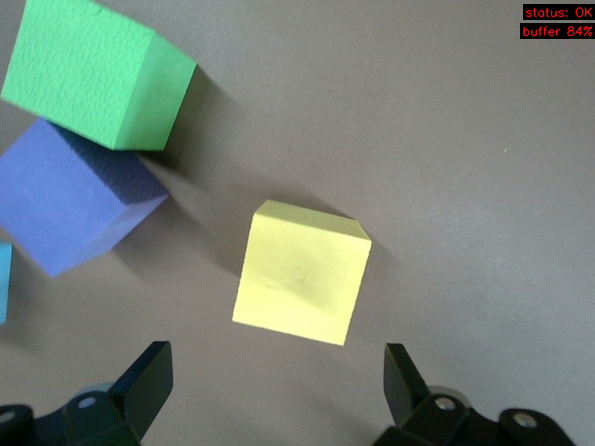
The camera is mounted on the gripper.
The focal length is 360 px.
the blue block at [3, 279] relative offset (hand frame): left: 199 millimetres, up: 18 millimetres, forward: 89 millimetres
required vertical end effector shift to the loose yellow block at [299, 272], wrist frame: up: 36 millimetres
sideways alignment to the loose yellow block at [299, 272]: right: 10 millimetres
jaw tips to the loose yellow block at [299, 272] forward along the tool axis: 27 millimetres
